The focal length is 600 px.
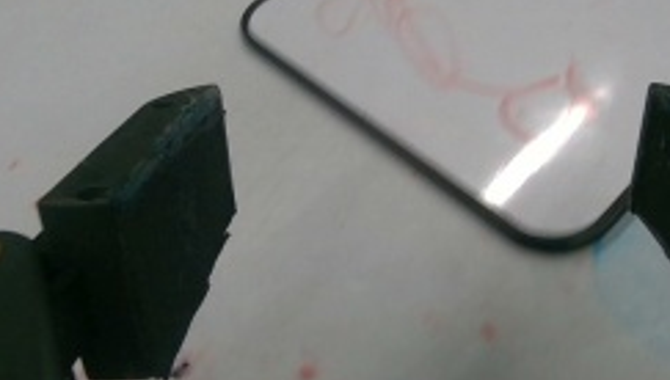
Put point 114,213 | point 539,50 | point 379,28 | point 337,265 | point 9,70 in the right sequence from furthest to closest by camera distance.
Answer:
point 9,70 → point 379,28 → point 539,50 → point 337,265 → point 114,213

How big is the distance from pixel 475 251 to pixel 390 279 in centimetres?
2.4

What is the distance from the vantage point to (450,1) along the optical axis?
21.6 centimetres

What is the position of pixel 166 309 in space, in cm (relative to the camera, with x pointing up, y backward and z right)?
(-1.7, -8.9, -2.3)

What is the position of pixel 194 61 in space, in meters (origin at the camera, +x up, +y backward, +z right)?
(0.049, -0.231, -0.052)

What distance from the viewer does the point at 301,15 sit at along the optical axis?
0.753 feet

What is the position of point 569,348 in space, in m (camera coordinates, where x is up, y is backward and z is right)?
(-0.038, -0.139, 0.056)

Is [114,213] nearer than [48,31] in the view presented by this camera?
Yes

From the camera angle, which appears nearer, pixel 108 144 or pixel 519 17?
pixel 108 144

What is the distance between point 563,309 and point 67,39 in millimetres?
221

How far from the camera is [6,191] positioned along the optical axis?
0.691ft

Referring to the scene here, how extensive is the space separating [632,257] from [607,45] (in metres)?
0.077

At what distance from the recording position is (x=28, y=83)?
0.244m

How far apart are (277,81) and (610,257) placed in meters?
0.126

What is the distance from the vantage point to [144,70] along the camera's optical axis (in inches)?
9.22

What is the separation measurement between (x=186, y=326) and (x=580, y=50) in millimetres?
154

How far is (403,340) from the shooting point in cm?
15.0

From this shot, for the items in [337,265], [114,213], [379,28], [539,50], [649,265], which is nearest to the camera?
[114,213]

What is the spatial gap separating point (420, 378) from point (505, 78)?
0.099 m

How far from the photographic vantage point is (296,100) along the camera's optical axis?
0.206 meters

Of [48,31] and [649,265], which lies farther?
[48,31]

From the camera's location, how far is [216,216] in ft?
0.355

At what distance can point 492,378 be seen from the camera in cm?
13.9
